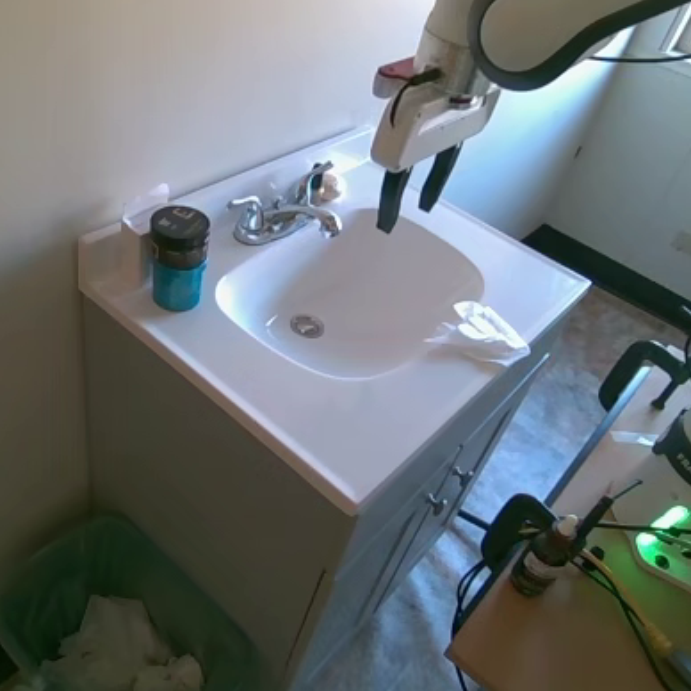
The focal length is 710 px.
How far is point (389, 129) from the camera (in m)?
0.712
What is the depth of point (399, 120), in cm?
70.2
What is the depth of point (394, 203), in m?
0.798
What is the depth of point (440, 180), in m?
0.853
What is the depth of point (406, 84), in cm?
68.8
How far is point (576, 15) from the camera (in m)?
0.544
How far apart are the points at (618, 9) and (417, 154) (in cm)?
24.3
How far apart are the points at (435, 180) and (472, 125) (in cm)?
7.8
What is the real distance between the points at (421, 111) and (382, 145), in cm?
5.0
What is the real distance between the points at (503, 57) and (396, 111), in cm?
13.0
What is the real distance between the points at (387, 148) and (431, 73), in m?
0.085
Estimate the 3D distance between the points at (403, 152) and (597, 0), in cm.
22.4
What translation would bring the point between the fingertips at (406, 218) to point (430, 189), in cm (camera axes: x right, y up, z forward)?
3.0, 3.6, 0.8
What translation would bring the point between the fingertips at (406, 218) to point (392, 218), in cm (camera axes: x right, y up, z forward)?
-2.7, -0.8, -4.9
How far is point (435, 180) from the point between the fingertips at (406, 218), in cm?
5.7
